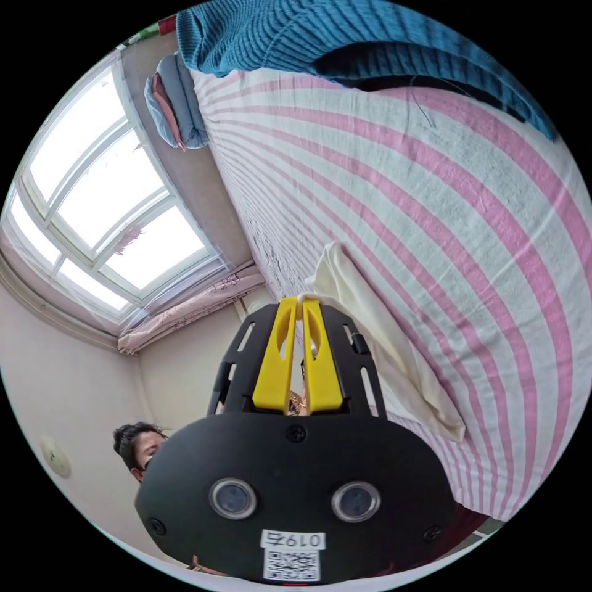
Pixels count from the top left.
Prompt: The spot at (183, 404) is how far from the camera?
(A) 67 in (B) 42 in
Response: A

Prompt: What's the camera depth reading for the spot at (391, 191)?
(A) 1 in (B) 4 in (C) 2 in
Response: B

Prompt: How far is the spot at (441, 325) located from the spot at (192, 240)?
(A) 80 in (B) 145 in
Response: A

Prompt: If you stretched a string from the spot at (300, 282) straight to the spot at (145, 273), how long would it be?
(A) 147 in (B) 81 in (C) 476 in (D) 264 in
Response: B

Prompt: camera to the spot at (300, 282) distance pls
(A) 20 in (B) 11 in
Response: A

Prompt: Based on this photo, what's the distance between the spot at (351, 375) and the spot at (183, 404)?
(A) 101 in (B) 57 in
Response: A

